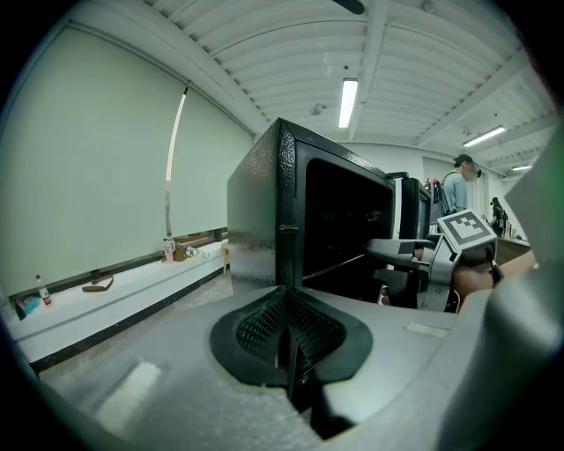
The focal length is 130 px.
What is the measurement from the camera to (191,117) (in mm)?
1225

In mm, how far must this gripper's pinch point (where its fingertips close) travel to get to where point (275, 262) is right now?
33

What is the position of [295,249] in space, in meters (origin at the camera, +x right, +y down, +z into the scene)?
(0.012, 0.028, 0.136)

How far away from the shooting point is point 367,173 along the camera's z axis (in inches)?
8.02

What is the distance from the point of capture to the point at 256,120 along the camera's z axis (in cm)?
226.1

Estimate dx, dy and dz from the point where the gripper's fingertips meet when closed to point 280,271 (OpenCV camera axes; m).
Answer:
(-0.011, -0.001, 0.027)

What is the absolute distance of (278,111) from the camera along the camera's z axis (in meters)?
2.248

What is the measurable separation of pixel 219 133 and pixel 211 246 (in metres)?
1.727

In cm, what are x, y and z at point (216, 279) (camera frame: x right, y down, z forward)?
(-86.3, 72.8, 152.6)

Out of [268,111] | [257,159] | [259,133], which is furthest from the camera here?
[259,133]

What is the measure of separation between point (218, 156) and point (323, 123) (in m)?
2.419

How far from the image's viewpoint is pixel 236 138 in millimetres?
2142

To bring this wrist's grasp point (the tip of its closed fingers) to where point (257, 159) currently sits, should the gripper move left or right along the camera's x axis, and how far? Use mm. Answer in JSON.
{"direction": "left", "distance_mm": 41}

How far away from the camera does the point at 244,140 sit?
238.7cm

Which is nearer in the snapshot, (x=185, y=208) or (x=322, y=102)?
(x=185, y=208)

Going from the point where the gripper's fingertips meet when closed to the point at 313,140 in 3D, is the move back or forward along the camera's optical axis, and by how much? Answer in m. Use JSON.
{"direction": "forward", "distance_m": 0.024}

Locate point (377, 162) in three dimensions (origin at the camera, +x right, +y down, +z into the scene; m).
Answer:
(2.495, -1.614, 2.925)

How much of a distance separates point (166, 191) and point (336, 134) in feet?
12.350

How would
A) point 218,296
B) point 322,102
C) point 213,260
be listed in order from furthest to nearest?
point 322,102
point 213,260
point 218,296

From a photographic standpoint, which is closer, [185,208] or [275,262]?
[275,262]

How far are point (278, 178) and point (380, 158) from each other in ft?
13.642

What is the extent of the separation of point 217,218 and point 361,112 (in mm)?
3122

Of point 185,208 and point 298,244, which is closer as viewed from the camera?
point 298,244

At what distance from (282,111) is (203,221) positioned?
2574mm

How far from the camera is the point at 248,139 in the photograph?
252.9cm

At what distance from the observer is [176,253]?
44.71 inches

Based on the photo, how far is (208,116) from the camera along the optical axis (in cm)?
146.1
